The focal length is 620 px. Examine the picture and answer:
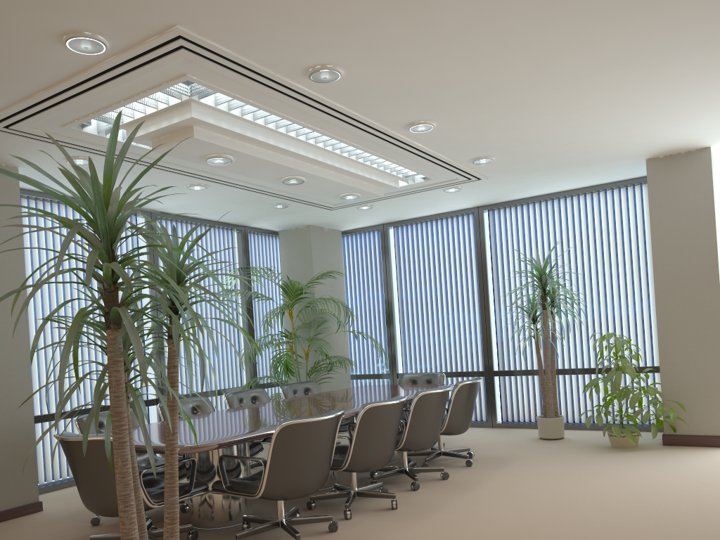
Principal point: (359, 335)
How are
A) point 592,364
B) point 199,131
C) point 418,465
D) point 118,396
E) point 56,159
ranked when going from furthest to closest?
point 592,364, point 418,465, point 56,159, point 199,131, point 118,396

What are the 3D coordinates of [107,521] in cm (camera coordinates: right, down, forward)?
(-203, 149, 499)

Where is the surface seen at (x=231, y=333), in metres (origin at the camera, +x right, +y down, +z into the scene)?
(-1.78, -0.03, 8.62)

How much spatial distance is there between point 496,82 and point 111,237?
329 centimetres

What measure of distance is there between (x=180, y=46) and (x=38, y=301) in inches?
153

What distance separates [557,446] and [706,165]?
10.8 feet

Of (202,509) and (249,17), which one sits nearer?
(249,17)

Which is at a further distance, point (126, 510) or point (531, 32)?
point (531, 32)

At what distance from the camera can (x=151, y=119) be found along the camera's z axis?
4.51 metres

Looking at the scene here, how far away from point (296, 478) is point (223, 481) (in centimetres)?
54

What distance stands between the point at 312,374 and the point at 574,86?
494 centimetres

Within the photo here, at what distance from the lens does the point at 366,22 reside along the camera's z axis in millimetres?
3362

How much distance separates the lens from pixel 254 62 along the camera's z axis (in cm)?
374

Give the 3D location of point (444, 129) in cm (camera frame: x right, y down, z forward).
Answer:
(71, -173, 520)

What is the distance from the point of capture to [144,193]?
21.9ft

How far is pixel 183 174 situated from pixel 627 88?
396cm

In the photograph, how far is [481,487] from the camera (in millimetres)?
5293

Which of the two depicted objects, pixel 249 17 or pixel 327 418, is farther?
pixel 327 418

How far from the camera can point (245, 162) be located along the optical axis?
5.16 metres

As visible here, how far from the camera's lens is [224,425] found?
4.68m

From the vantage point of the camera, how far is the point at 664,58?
4062 millimetres

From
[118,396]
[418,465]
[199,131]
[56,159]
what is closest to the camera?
[118,396]

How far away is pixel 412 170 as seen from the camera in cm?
639
